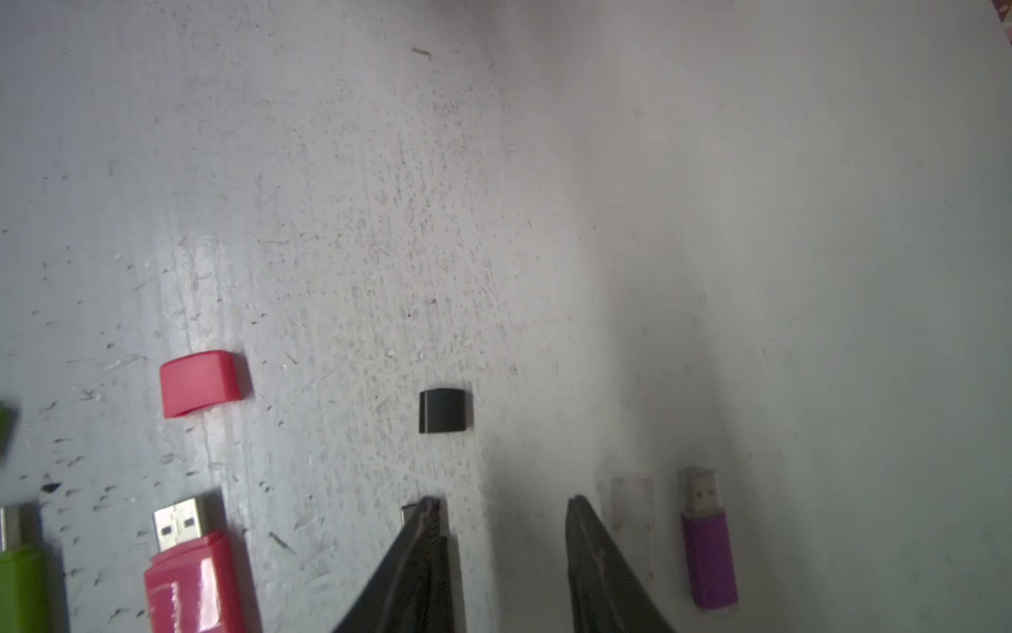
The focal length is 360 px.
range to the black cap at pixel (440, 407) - 128 mm.
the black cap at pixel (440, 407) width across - 16 mm.
